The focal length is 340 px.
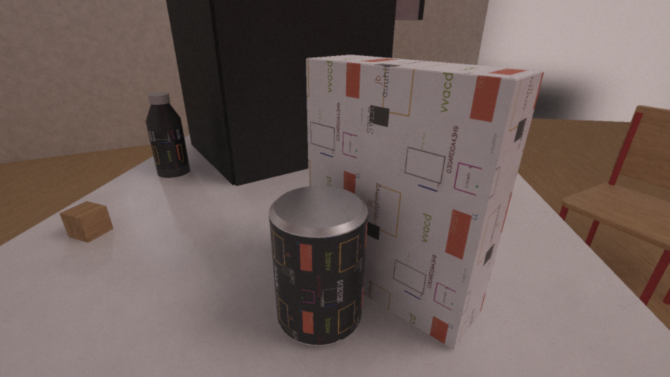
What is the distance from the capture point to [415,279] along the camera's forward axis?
0.274 meters

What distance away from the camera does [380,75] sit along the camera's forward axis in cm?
23.7

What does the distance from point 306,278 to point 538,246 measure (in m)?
0.304

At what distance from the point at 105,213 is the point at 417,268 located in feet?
1.213

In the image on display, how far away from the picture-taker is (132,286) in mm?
332

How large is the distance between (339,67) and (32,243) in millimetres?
407

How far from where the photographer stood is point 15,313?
299 mm

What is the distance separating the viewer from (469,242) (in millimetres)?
231

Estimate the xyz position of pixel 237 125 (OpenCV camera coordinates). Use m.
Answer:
(-0.144, -0.093, 0.504)

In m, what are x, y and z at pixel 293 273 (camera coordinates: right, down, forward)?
(-0.029, 0.060, 0.242)

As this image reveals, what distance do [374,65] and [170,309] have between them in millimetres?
270

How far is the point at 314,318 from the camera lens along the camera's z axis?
0.256m

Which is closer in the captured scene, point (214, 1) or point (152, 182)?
point (214, 1)

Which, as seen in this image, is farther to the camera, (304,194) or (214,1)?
(214,1)

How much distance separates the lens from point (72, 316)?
0.297 m

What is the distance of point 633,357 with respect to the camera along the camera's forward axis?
0.877ft

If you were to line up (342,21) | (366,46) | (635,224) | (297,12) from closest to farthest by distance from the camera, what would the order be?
(297,12)
(342,21)
(366,46)
(635,224)
